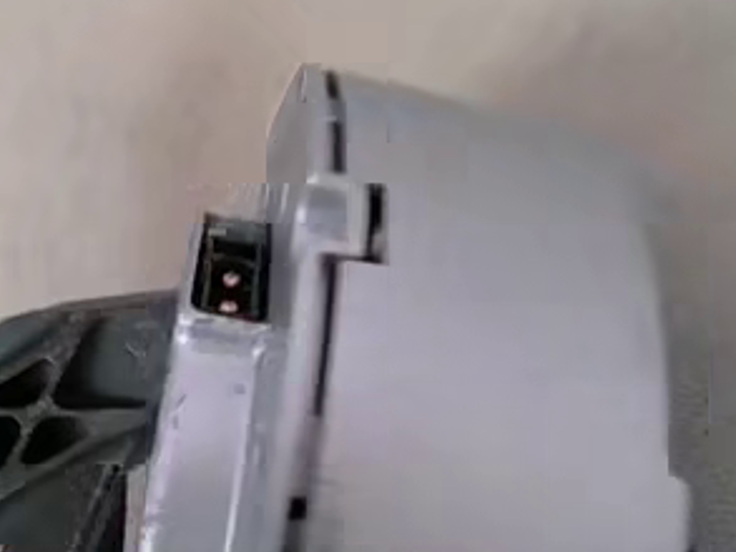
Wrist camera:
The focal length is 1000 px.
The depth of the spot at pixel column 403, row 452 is 6.4 cm.
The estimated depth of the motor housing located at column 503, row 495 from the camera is 6.5 cm.
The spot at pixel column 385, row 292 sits 6.8 cm from the camera.
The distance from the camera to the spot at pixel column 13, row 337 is 12.0 cm.
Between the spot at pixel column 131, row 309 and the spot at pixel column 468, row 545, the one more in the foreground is the spot at pixel column 468, row 545.
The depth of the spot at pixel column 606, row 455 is 6.9 cm.
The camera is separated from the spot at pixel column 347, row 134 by 7.8 cm.
